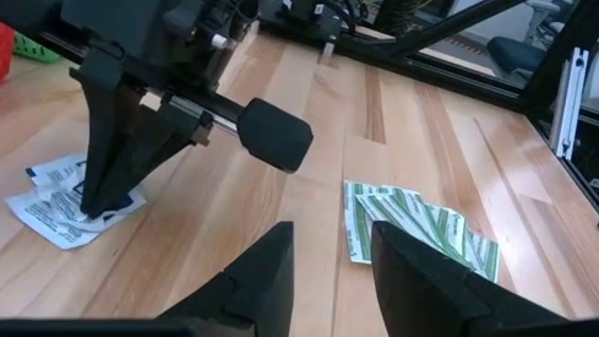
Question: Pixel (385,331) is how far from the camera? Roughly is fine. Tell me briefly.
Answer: Roughly 22 cm from the viewpoint.

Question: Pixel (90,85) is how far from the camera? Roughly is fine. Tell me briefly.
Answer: Roughly 18 cm from the viewpoint.

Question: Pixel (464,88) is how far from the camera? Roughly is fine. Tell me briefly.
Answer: Roughly 57 cm from the viewpoint.

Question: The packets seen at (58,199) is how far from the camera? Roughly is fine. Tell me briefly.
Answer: Roughly 23 cm from the viewpoint.

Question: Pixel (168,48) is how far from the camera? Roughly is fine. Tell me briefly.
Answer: Roughly 18 cm from the viewpoint.

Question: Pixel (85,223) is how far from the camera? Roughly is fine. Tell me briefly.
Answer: Roughly 22 cm from the viewpoint.

